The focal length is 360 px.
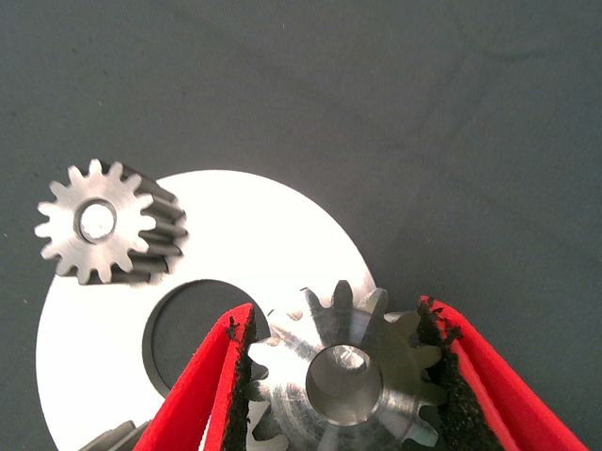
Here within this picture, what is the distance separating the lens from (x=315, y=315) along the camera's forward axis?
8.0 centimetres

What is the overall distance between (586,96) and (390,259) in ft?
0.36

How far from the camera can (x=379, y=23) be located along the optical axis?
16.7 centimetres

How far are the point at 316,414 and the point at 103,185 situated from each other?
0.10 meters

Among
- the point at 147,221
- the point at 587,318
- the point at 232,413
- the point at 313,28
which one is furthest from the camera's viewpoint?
the point at 313,28

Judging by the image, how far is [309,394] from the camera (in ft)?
0.24

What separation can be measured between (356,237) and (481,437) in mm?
91

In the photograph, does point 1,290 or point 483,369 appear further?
point 1,290

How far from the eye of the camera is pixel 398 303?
14.4 centimetres

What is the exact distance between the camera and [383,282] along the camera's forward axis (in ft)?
0.48

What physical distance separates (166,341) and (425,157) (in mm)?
134

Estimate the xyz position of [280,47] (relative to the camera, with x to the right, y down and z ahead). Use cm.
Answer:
(-1.2, -8.1, 16.9)

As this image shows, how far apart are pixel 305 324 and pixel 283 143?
0.10 m

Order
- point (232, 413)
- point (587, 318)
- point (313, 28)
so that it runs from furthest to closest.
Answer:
1. point (313, 28)
2. point (587, 318)
3. point (232, 413)

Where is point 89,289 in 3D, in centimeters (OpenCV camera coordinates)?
(-8.8, 2.8, 14.5)

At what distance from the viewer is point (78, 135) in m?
0.17

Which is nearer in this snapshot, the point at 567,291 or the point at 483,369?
the point at 483,369

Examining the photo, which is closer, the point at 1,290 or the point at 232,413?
the point at 232,413

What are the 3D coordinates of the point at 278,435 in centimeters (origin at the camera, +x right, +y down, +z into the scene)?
(-0.6, 4.8, 8.0)

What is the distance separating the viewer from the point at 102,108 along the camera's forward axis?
16.6cm

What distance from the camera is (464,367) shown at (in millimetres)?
72

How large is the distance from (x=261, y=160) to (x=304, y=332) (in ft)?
0.31

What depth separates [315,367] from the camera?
78 mm
